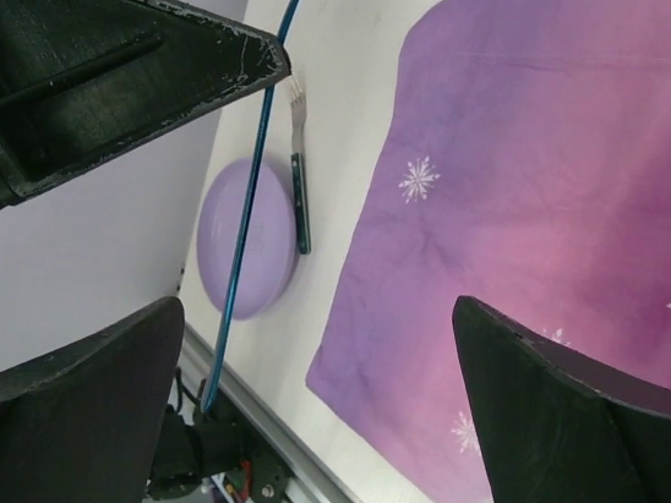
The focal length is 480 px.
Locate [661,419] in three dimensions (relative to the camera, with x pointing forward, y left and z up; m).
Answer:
(0.063, -0.043, -0.022)

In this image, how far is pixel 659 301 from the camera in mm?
296

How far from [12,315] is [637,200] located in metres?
0.754

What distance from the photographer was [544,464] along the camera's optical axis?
0.297ft

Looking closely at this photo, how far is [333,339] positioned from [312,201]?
153 mm

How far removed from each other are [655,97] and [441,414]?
280 millimetres

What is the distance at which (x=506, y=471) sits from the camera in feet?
0.357

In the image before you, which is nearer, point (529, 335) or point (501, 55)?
point (529, 335)

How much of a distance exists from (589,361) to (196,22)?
0.130m

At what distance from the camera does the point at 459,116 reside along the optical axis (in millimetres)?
402

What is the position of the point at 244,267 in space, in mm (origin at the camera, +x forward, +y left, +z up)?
(606, 115, -20)

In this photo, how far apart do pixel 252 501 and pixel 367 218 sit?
1.210 feet

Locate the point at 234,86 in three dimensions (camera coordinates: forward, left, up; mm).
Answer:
(138, 29, 48)

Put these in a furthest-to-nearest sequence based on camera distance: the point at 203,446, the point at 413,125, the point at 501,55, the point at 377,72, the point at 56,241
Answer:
the point at 56,241
the point at 203,446
the point at 377,72
the point at 413,125
the point at 501,55

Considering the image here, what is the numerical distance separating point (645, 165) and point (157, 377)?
1.036 ft

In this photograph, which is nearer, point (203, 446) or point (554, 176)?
point (554, 176)

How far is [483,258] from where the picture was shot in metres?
0.381

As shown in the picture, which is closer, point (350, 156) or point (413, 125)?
point (413, 125)

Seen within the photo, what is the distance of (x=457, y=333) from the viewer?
0.149 meters

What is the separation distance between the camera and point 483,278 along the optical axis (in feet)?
1.247

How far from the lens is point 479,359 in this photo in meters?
0.127

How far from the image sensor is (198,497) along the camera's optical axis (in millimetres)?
669

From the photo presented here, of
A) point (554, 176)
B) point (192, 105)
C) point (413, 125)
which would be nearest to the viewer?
point (192, 105)
